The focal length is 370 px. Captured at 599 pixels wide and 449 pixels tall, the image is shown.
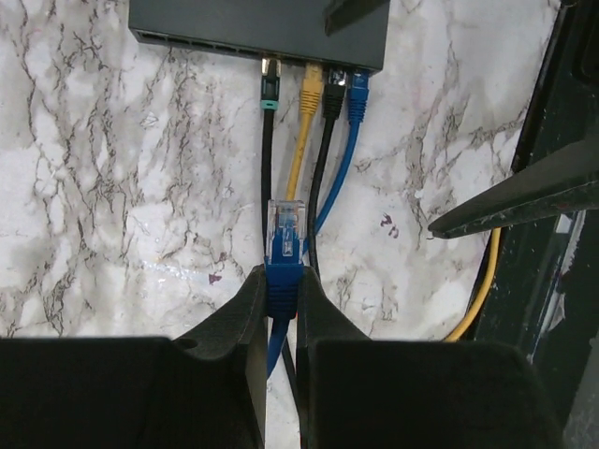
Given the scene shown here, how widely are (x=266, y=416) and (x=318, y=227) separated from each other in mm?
184

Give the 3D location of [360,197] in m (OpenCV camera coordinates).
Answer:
(0.044, -0.023, 0.277)

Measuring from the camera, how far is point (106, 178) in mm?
240

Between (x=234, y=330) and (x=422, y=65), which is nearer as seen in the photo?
(x=234, y=330)

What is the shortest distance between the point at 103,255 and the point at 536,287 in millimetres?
350

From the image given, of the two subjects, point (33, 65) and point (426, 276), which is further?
point (426, 276)

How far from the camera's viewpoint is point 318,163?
0.824ft

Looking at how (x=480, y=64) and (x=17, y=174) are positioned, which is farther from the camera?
(x=480, y=64)

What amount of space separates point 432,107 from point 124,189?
0.759 ft

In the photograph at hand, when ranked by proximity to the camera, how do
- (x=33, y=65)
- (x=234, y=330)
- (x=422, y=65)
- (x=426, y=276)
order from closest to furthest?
(x=234, y=330), (x=33, y=65), (x=422, y=65), (x=426, y=276)

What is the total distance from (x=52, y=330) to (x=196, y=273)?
10.2cm

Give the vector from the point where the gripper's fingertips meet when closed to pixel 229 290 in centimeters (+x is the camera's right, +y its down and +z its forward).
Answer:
(-4.6, 2.6, 11.7)

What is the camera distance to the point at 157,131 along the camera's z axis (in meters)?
0.243

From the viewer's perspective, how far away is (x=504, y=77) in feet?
0.944

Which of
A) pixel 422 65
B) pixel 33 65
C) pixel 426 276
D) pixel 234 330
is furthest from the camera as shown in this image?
pixel 426 276

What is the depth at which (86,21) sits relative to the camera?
0.226m

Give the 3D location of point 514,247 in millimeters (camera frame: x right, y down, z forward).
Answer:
(181, 16, 311)

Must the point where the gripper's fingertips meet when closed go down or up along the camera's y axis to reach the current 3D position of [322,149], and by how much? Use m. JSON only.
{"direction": "up", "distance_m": 0.073}

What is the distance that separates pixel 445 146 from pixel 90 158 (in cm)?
25.5

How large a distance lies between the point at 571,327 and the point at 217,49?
0.376 m

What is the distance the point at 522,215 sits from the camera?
0.359ft

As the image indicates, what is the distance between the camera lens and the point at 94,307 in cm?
24.9

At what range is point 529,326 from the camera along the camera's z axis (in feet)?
1.059

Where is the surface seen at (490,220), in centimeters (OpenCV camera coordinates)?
(5.9, -0.3, 11.5)

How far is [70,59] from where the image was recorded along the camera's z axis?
227 mm

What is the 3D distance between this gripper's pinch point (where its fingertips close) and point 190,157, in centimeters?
13.9

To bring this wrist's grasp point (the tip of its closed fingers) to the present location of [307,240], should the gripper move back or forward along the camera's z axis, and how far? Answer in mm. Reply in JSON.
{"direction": "forward", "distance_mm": 113}
